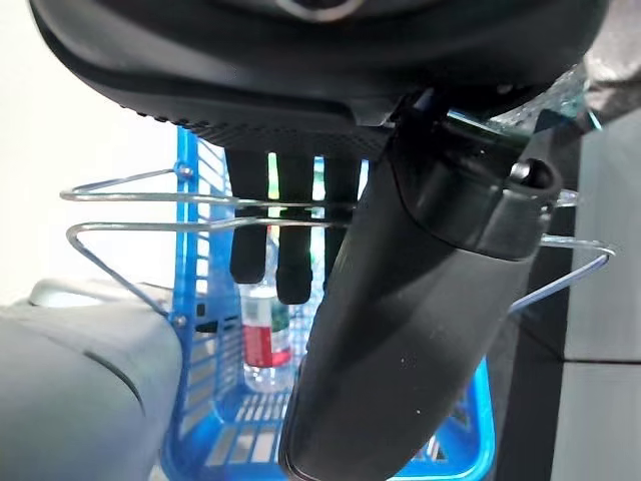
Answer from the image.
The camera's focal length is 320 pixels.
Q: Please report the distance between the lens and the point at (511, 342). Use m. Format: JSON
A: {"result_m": 0.725}
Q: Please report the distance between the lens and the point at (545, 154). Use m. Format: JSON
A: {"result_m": 0.976}
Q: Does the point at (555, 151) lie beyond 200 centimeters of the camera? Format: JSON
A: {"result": false}
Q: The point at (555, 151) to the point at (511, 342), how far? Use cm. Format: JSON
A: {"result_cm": 63.7}
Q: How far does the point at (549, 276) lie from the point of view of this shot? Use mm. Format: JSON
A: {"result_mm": 827}
